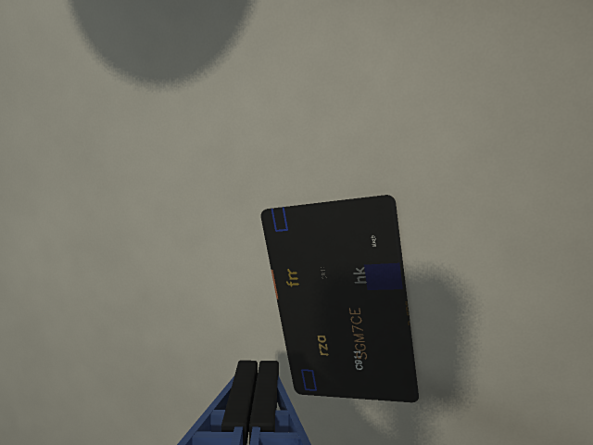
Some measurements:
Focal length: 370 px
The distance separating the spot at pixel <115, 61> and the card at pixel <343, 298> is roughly 5.4 inches.
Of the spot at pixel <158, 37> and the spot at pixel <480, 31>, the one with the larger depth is the spot at pixel <158, 37>.
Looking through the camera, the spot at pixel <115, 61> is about 6.2 inches away.
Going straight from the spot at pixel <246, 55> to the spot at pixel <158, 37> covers 1.6 inches.
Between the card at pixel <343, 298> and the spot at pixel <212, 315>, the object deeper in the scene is the spot at pixel <212, 315>.
